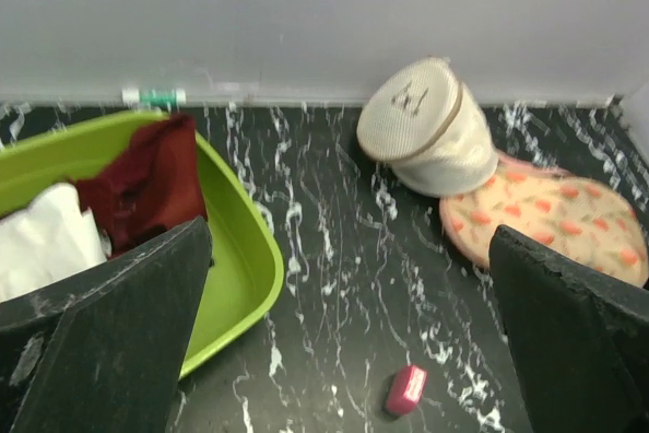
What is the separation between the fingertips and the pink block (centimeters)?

Roughly 36.7 cm

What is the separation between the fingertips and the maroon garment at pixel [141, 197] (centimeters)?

Roughly 39.0 cm

